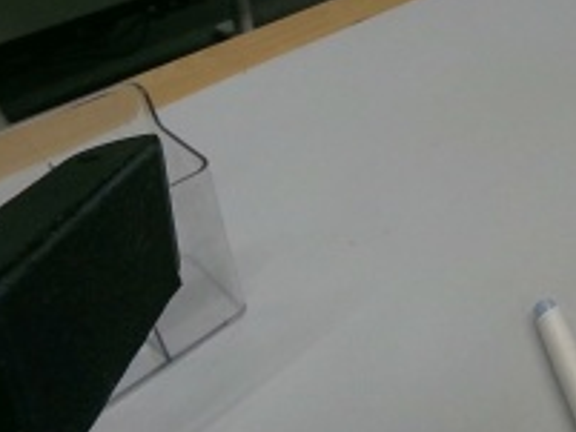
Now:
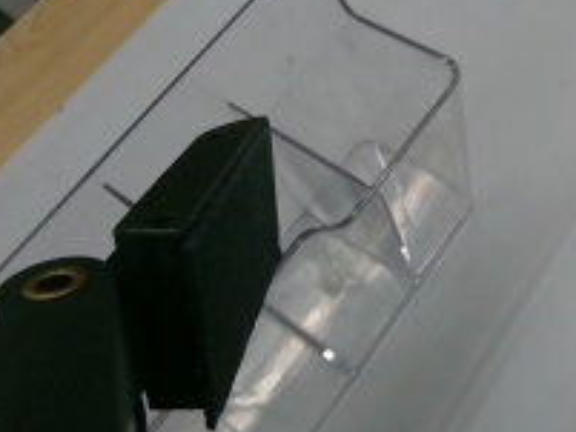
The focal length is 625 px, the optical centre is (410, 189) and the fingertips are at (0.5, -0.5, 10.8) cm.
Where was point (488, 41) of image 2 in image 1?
[307, 208]
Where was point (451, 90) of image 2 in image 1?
[198, 172]
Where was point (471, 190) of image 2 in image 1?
[244, 301]
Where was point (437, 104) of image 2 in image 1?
[185, 177]
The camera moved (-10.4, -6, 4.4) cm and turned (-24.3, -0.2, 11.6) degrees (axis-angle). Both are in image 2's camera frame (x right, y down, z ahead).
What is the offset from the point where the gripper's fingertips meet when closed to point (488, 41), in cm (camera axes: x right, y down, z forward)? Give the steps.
Same point in image 1: (307, 208)
Lens distortion: small
Corrected for the turn = (307, 208) rotated by (24.3, 0.2, -11.6) degrees = (280, -46)
Disparity in x = 280 - 488 = -208 px
Pixels from centre = 280 - 410 = -130 px
Depth = (focal length * move right - pixels from centre * move ahead) / disparity = (625 * (-10.4) - (-130) * 4.4) / (-208) = (-6500 - (-572)) / (-208) = -5928 / (-208) = 28.5 cm
Right of the camera = (x - centre x) * depth / focal length = (488 - 410) * 28.5 / 625 = 3.6 cm
Down from the camera = (y - centre y) * depth / focal length = (41 - 189) * 28.5 / 625 = -6.7 cm
Offset = (right, down, depth) - fingertips = (3.6, -6.7, 28.5) - (0.5, -0.5, 10.8) = (3.1, -6.2, 17.7) cm
Would the fingertips close on that exact spot? no
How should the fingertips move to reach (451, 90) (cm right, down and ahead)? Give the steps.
Same point in image 1: (198, 172)
Lens distortion: small
Corrected for the turn = (198, 172) rotated by (24.3, 0.2, -11.6) degrees = (153, -62)
Disparity in x = 153 - 451 = -298 px
Pixels from centre = 153 - 410 = -257 px
Depth = (focal length * move right - pixels from centre * move ahead) / disparity = (625 * (-10.4) - (-257) * 4.4) / (-298) = (-6500 - (-1130.8)) / (-298) = -5369.2 / (-298) = 18.0 cm
Right of the camera = (x - centre x) * depth / focal length = (451 - 410) * 18.0 / 625 = 1.2 cm
Down from the camera = (y - centre y) * depth / focal length = (90 - 189) * 18.0 / 625 = -2.9 cm
Offset = (right, down, depth) - fingertips = (1.2, -2.9, 18.0) - (0.5, -0.5, 10.8) = (0.7, -2.4, 7.2) cm
Would the fingertips close on that exact spot? no
